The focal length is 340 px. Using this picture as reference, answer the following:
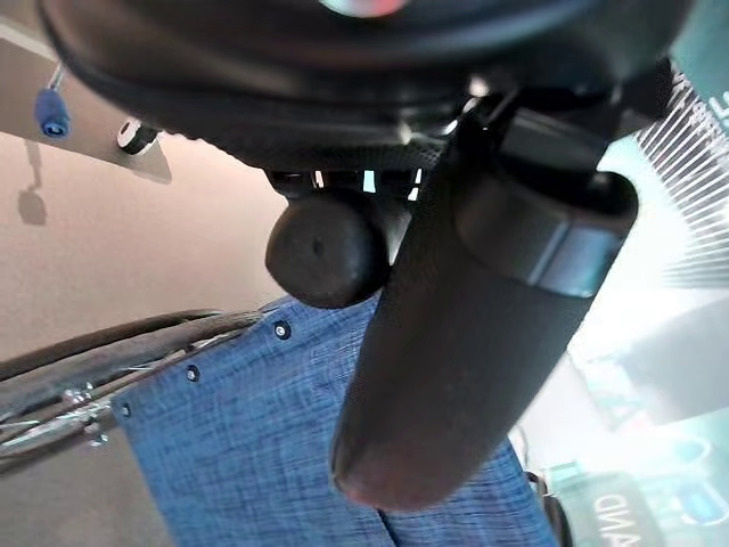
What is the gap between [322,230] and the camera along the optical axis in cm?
6.7

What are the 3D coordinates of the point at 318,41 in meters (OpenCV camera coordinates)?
(-0.008, -0.030, 0.043)

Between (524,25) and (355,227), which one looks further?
(355,227)

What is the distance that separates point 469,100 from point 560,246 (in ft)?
0.09

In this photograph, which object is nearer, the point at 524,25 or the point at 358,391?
the point at 524,25

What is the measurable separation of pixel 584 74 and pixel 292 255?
0.178ft

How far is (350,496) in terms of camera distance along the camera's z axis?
0.07 meters

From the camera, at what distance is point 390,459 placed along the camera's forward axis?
0.07 m

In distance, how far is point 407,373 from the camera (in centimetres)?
5.7

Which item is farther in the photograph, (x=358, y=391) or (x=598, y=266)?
(x=358, y=391)

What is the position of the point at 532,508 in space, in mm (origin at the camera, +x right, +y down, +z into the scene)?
(81, 119, 185)

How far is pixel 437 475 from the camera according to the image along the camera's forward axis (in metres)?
0.07

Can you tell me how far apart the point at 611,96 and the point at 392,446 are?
0.06 meters

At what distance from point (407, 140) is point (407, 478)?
6.3 cm

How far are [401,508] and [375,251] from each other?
5.3 cm

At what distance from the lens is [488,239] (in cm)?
4.5

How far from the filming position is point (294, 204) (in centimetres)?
7.1

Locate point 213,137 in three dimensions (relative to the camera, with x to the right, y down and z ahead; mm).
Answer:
(-30, -26, 62)

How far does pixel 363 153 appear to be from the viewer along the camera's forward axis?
2.81 inches

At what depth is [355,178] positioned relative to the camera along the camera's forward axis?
0.366 feet
